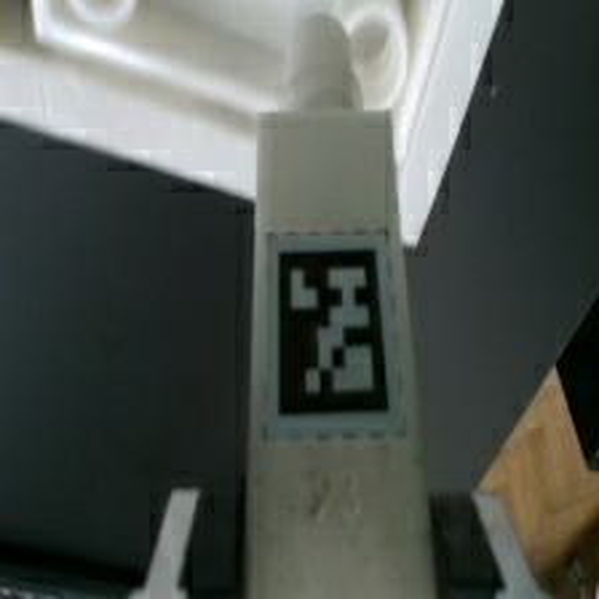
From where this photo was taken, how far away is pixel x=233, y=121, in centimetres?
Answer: It's roughly 19.5 centimetres from the lens.
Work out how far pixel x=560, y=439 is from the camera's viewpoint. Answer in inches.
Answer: 69.8 inches or so.
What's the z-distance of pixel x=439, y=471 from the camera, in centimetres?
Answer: 38.2 centimetres, roughly.
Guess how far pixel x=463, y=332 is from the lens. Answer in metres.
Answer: The depth is 0.304 metres.
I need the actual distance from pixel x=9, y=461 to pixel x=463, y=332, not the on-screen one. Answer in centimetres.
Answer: Looks like 37.4 centimetres.
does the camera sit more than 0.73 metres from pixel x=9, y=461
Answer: No.
